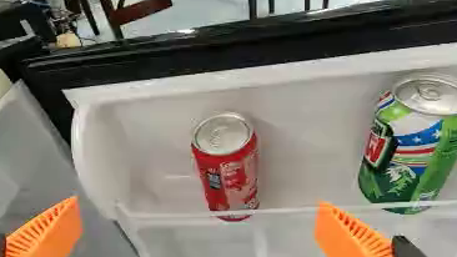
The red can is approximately 52 mm in width.
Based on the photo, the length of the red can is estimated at 91 mm.
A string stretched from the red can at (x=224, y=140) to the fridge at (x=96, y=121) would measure 121 mm.
